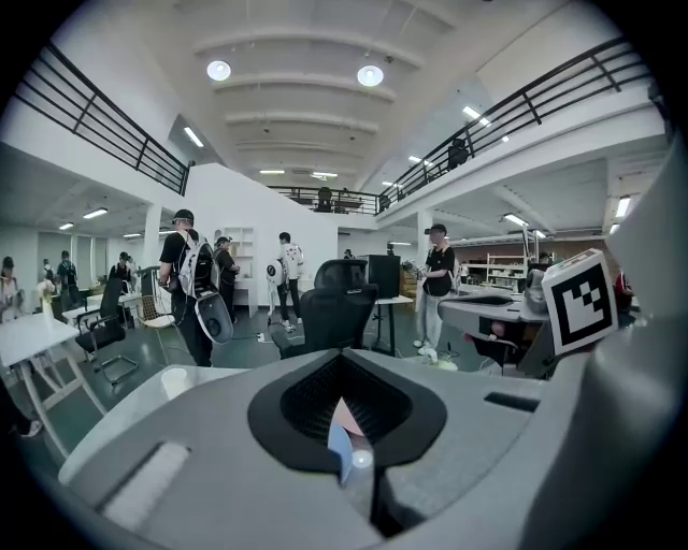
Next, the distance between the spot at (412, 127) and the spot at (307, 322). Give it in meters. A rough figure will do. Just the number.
5.31

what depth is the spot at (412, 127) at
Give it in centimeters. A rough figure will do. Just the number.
334

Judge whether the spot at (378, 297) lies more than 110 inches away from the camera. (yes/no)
no

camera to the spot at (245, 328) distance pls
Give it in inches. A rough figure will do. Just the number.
97

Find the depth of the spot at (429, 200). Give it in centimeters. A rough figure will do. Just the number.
296

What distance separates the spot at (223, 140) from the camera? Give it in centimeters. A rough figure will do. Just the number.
379

